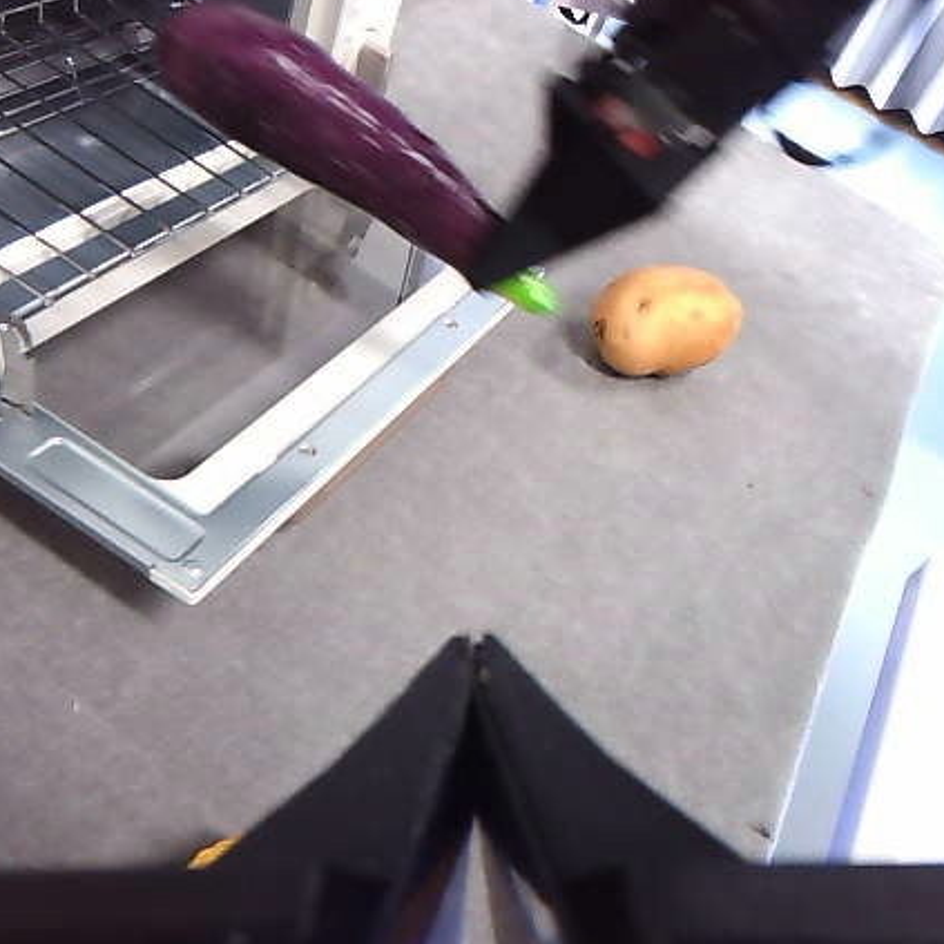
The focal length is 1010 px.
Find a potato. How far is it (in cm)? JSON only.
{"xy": [666, 322], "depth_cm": 56.2}
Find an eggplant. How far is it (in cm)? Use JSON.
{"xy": [329, 126], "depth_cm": 34.4}
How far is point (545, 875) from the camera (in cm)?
7.7
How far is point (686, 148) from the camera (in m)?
0.341
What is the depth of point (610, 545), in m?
0.499
